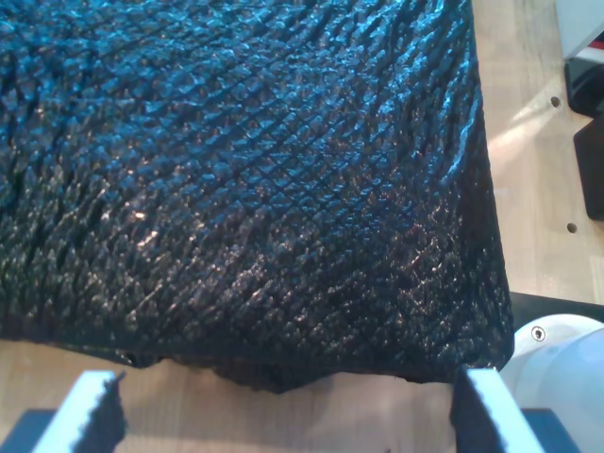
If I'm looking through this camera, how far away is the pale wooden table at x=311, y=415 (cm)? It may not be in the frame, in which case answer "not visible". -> 30.7 centimetres, roughly.
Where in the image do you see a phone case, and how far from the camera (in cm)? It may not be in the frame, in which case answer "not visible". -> not visible
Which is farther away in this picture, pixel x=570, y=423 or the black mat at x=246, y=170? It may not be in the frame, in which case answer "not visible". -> Farther: pixel x=570, y=423
